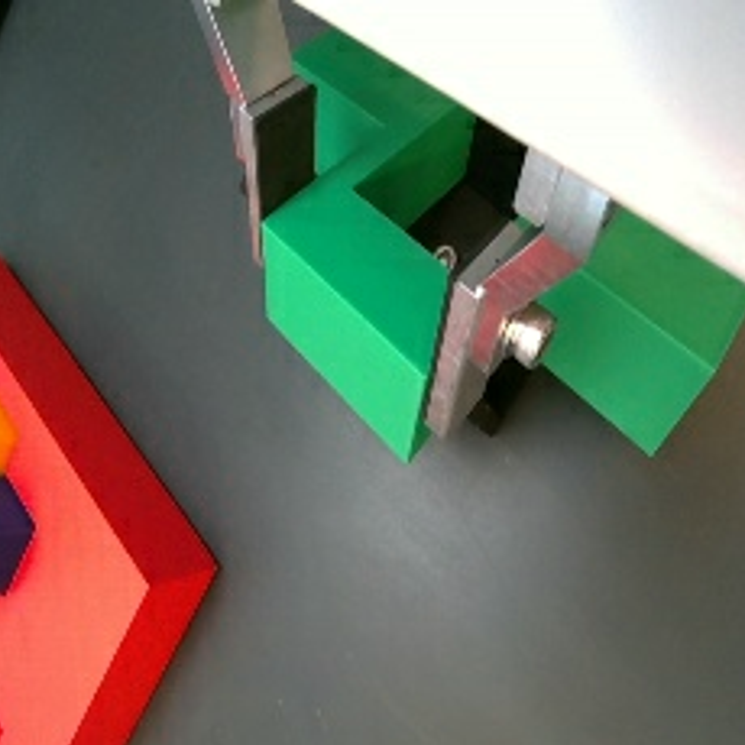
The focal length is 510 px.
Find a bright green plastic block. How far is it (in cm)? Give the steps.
Pixel: (351, 293)
Endpoints: (263, 229), (429, 255)
Size in pixels = sqrt((429 - 263)^2 + (255 - 229)^2) = 168 px
True size ≈ 5.2 cm
Distance from the camera = focal length * true size / size in pixels = 510 * 5.2 / 168 = 15.8 cm
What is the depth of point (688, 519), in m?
0.183
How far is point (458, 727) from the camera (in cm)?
20.9
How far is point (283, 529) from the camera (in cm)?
24.6
